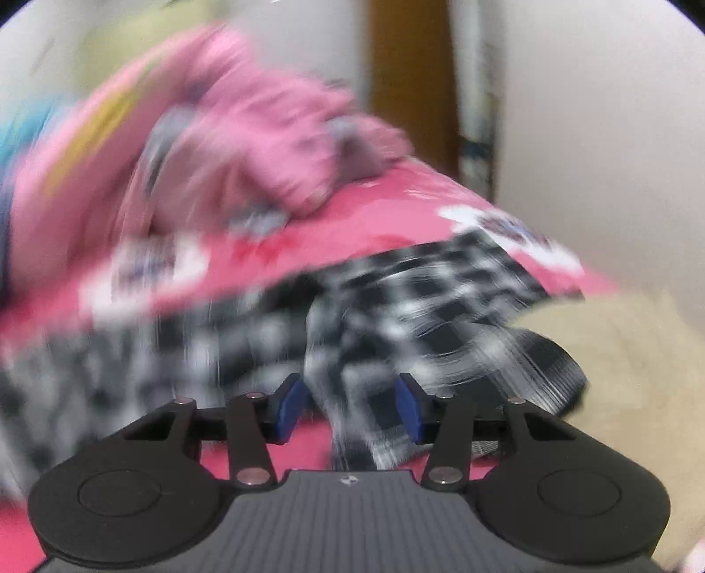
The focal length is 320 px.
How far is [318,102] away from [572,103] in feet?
3.535

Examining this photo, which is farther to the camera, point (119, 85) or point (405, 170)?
point (405, 170)

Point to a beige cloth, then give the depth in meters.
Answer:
(616,344), 0.211 meters

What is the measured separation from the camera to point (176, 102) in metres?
0.542

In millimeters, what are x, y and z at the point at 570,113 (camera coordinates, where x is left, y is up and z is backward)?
(-898, 767, -950)

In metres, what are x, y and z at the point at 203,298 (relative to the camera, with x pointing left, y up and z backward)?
(0.185, 0.004, -0.390)

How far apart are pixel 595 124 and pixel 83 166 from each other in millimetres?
1512

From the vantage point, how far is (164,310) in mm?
376

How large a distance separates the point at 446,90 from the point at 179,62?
2202mm

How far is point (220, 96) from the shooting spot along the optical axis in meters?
0.541

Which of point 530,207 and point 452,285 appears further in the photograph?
point 530,207

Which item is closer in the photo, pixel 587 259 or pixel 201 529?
pixel 201 529

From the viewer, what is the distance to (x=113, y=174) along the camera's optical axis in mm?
463

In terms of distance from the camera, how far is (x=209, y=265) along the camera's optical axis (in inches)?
18.44

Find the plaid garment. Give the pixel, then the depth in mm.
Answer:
[418, 287], 380 mm

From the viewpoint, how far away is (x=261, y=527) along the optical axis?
0.041 meters

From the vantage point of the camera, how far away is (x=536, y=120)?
1190 mm

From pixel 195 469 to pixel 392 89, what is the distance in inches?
92.49

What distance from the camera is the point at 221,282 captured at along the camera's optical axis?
0.429 m
